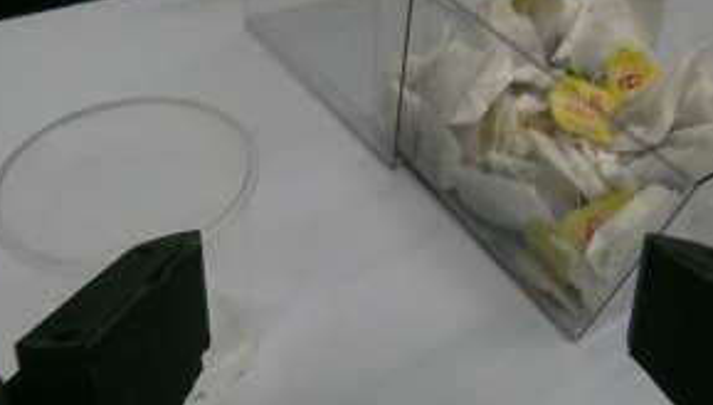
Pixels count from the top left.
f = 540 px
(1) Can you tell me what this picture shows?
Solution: Two dark gripper fingers are over a white surface with a clear plastic cup on the left and a clear box of tea bags with yellow tags on the right.
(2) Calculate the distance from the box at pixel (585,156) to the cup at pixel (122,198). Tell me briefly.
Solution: That's roughly 168 mm.
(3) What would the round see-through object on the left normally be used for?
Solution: Holding drinks
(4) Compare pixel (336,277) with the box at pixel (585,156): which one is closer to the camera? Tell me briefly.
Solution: The box at pixel (585,156) is the nearer one.
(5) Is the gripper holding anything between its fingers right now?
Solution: No, there is nothing held between the gripper's fingers.
